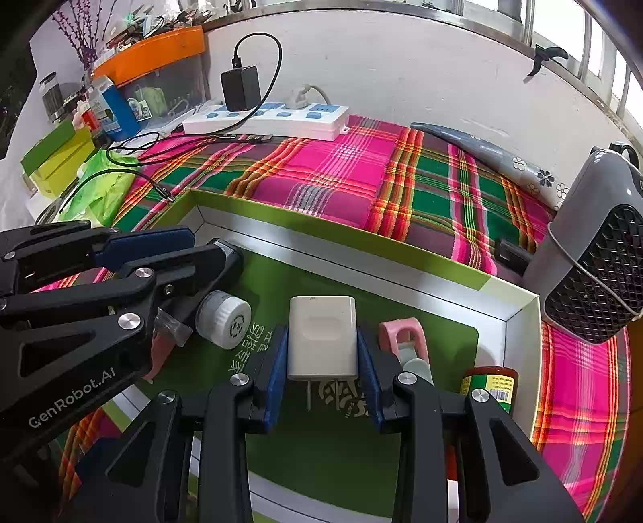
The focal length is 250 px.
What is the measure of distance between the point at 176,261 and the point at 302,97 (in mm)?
291

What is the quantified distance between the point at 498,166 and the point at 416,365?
28.0 centimetres

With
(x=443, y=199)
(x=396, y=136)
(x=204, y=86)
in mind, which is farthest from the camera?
(x=204, y=86)

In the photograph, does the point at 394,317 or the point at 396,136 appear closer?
the point at 394,317

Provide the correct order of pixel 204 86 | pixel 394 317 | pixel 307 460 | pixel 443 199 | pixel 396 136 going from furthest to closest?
pixel 204 86 > pixel 396 136 > pixel 443 199 > pixel 394 317 > pixel 307 460

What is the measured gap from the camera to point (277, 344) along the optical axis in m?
0.10

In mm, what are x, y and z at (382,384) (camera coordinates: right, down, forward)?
(21, 38, 75)

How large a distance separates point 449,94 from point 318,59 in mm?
256

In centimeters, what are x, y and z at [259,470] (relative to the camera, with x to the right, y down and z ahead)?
(-2.9, 9.7, 8.8)

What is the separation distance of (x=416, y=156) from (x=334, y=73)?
0.940 ft

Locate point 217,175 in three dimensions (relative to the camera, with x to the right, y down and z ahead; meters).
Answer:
(-0.104, -0.097, 0.225)

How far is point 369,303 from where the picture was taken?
0.455ft

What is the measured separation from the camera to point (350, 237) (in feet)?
0.43

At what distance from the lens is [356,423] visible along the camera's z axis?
0.10 meters

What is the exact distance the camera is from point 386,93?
364 millimetres

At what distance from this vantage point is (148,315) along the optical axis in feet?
0.21

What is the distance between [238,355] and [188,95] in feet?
1.92

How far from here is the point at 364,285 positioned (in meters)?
0.14

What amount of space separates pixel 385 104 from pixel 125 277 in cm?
48.7

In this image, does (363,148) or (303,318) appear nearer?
(303,318)

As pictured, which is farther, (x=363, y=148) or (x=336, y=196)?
(x=363, y=148)

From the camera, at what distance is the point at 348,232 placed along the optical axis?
0.13 meters

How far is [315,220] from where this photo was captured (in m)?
0.13
